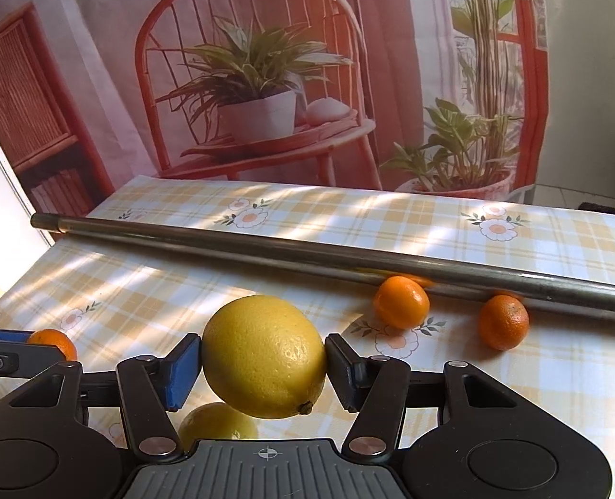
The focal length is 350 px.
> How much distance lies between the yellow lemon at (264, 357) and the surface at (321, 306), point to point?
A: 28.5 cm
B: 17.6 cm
B: 17.6 cm
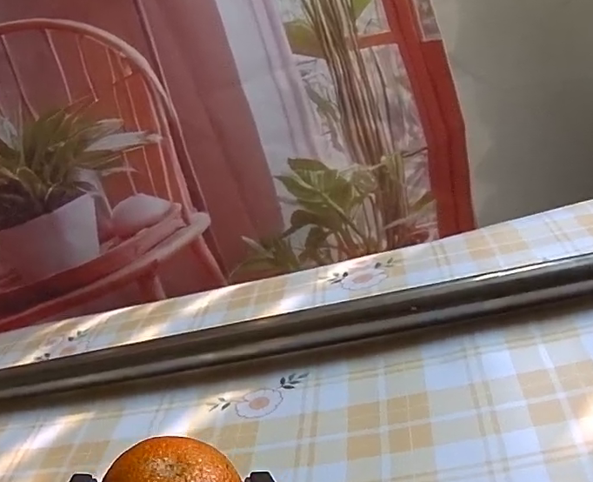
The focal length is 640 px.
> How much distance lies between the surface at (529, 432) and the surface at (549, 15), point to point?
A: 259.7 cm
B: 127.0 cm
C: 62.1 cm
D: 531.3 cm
B: 127.0 cm
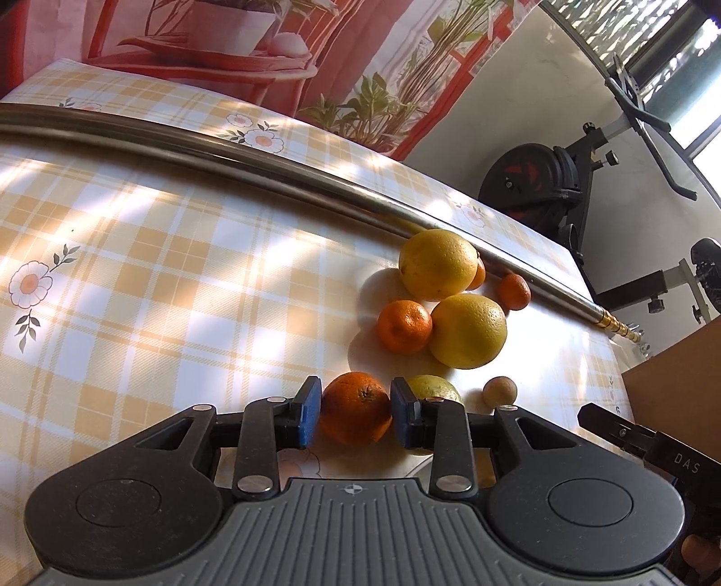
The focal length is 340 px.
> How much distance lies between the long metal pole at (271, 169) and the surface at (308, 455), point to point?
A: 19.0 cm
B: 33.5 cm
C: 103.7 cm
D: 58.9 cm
A: 19.0 cm
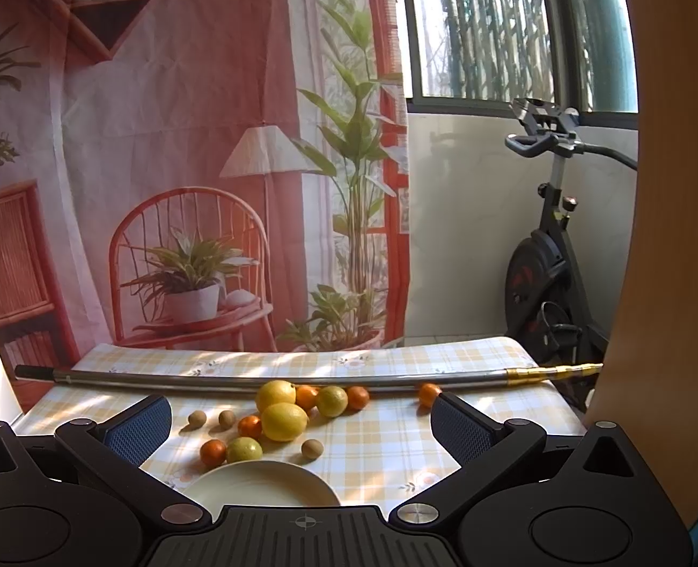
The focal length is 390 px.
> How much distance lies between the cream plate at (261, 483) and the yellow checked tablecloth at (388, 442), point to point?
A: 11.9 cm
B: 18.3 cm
B: 18.3 cm
